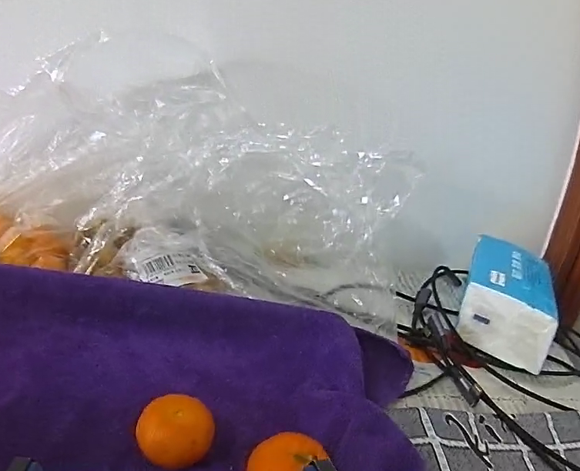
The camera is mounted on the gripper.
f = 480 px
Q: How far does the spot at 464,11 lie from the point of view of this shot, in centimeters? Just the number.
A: 42.5
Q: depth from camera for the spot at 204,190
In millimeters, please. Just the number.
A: 386
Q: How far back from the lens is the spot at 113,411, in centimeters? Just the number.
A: 24.2
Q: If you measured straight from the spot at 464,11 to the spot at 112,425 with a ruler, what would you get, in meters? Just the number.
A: 0.479
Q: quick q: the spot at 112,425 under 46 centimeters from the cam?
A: Yes
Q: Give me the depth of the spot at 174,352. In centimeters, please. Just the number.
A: 29.8
